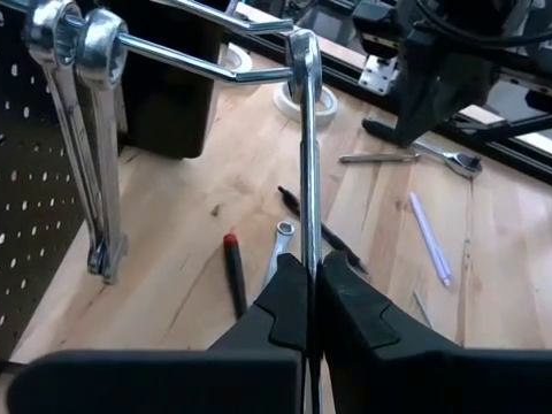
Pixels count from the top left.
<question>Camera distance of the point at (248,153) in cm? Use a full sentence.</question>
<answer>The photo places the point at (248,153) at a depth of 47.9 cm.</answer>
<question>Camera distance of the point at (237,239) in cm? Use a full sentence.</question>
<answer>The photo places the point at (237,239) at a depth of 37.0 cm.</answer>
<question>Camera distance of the point at (462,31) in cm? Use a full sentence.</question>
<answer>The photo places the point at (462,31) at a depth of 26.7 cm.</answer>
<question>Camera distance of the point at (535,207) in cm? Use a full sentence.</question>
<answer>The photo places the point at (535,207) at a depth of 56.4 cm.</answer>
